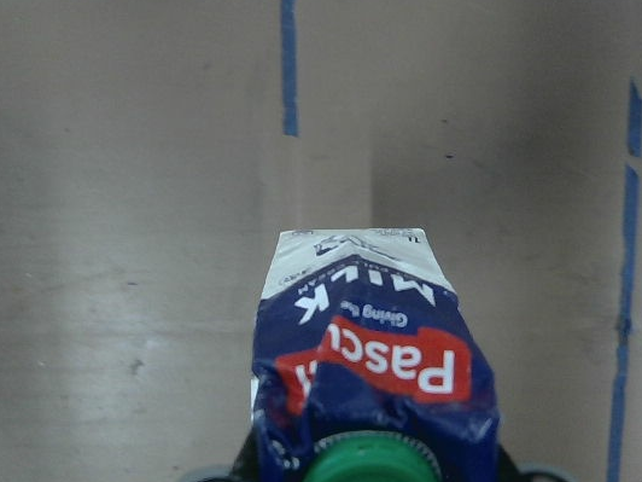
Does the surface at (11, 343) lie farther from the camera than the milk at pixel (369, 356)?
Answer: Yes.
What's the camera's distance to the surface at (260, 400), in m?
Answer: 0.129 m.
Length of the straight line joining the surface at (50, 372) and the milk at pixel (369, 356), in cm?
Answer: 35.1 cm.
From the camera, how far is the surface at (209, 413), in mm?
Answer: 412 mm.
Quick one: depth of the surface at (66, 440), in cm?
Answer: 41.6 cm.
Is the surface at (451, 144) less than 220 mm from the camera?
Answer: No.
